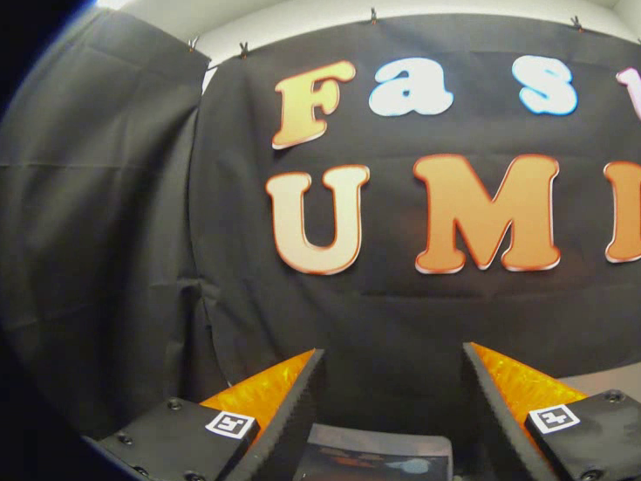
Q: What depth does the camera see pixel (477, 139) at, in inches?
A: About 23.8 in from the camera.
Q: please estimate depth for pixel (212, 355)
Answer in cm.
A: Looks like 88.9 cm.
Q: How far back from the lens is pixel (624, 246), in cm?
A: It's 42.1 cm away.
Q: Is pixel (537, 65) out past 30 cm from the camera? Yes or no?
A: yes
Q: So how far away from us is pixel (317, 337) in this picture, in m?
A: Maybe 0.836 m.
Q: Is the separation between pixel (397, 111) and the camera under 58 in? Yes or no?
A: yes
